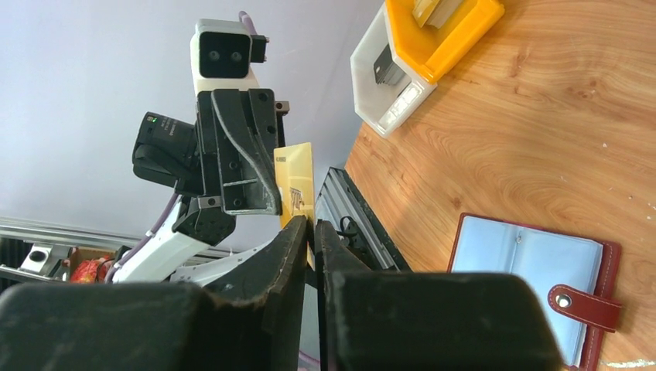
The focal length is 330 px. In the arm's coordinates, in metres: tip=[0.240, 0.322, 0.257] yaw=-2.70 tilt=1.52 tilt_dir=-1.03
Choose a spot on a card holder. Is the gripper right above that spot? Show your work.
Card holder: pixel (565, 264)
Going straight down, the gripper lands at: (628, 288)
Offset right in the picture ~ -0.029 m
Offset up in the picture ~ 0.025 m
Picture right, in the arm's axes = (cos(yaw), sin(yaw)) = (cos(-2.70), sin(-2.70)) = (-0.904, -0.427)
Picture up, in the arm's axes = (-sin(yaw), cos(yaw)) = (0.427, -0.904)
Move = offset right * picture right + offset up * picture up = -0.029 * (-0.904, -0.427) + 0.025 * (0.427, -0.904) = (0.037, -0.010) m
Target = tip + move = (0.240, 0.322) + (0.037, -0.010) = (0.277, 0.312) m
Length of the move = sqrt(0.037**2 + (-0.010)**2) = 0.038 m
Lined up (within 0.02 m)? 0.038 >= 0.02, so no
